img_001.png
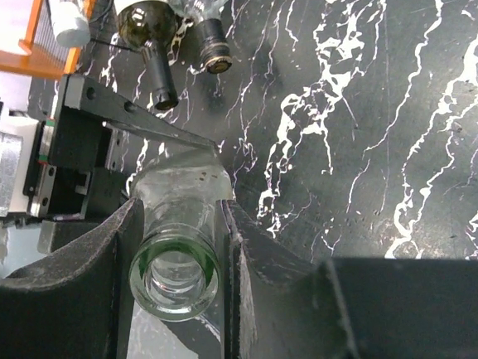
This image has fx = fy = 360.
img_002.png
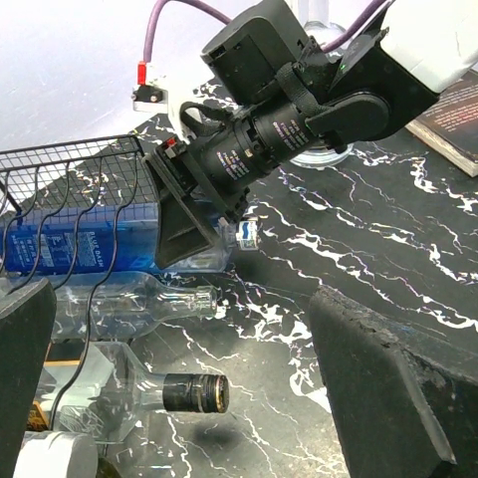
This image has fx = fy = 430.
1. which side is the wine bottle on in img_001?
left
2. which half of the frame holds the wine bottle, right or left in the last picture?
left
